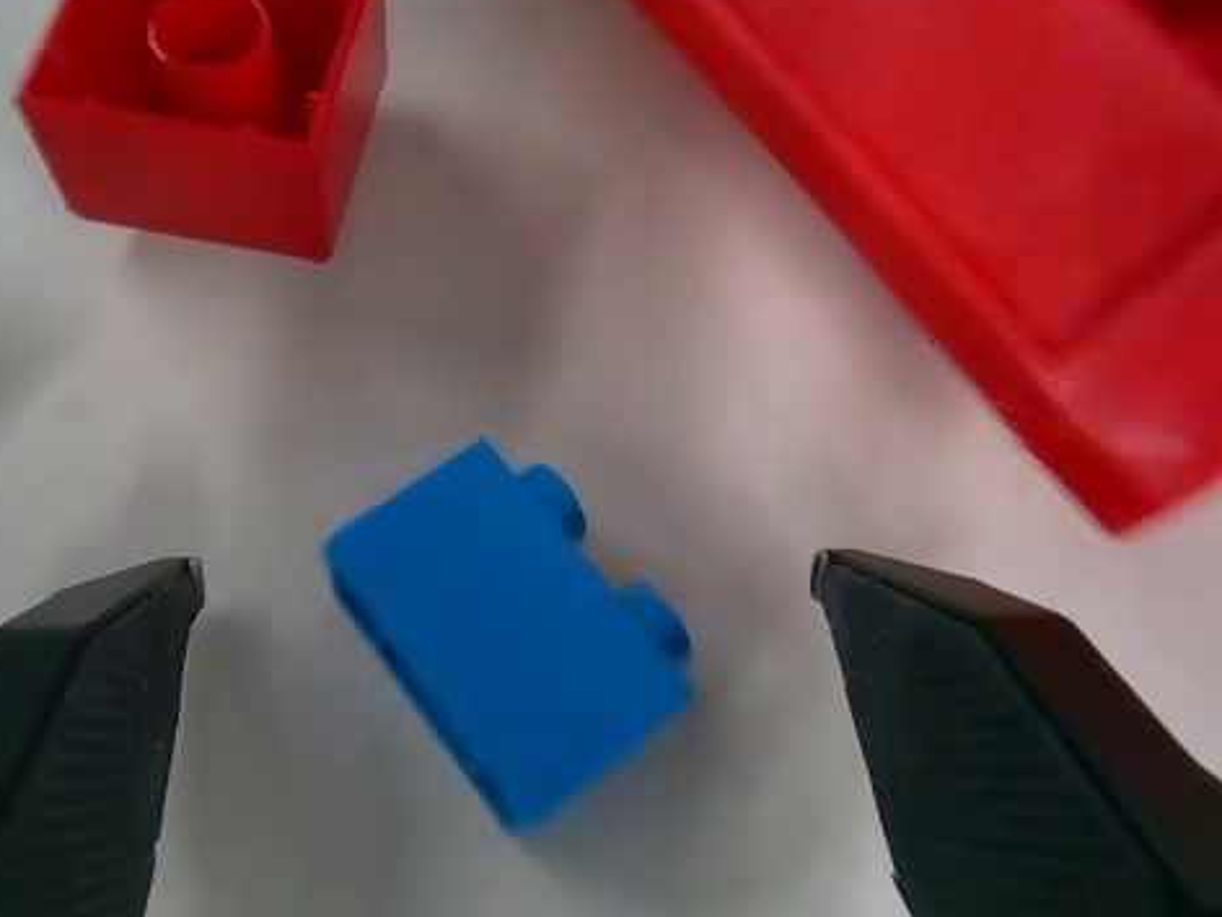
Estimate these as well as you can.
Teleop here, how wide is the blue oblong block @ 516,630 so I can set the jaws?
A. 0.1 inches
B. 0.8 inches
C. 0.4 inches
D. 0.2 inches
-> B
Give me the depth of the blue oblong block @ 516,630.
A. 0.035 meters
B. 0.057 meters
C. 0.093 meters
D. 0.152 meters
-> C
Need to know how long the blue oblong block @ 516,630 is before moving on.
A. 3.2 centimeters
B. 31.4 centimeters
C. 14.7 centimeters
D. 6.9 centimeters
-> A
